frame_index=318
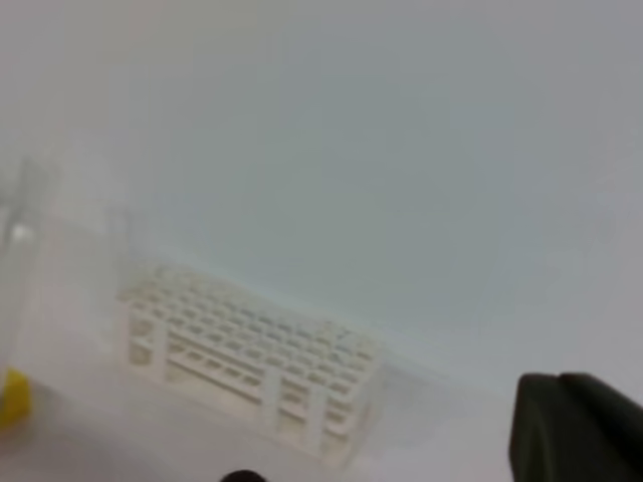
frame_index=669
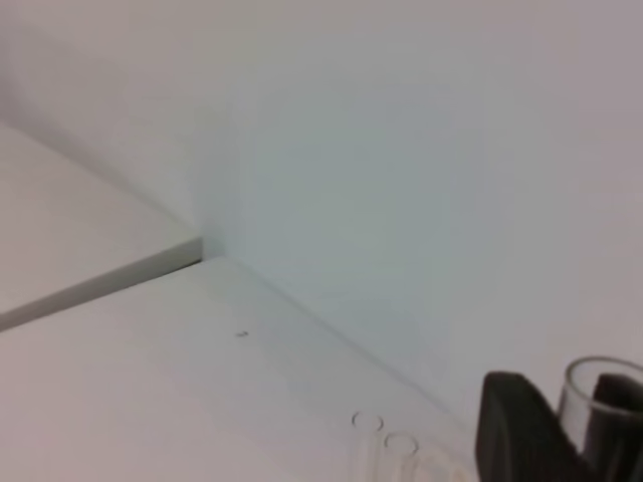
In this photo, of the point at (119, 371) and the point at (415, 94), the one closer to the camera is the point at (415, 94).
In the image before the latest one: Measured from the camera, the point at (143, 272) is thirty-one inches away.
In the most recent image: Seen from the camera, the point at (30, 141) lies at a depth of forty inches.
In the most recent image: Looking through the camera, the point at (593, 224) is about fifteen inches away.
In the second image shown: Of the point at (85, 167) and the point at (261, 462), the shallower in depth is the point at (261, 462).
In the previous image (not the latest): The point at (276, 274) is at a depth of twenty-eight inches.
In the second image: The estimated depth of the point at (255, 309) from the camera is twenty-five inches.
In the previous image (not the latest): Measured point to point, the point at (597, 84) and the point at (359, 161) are nine inches apart.
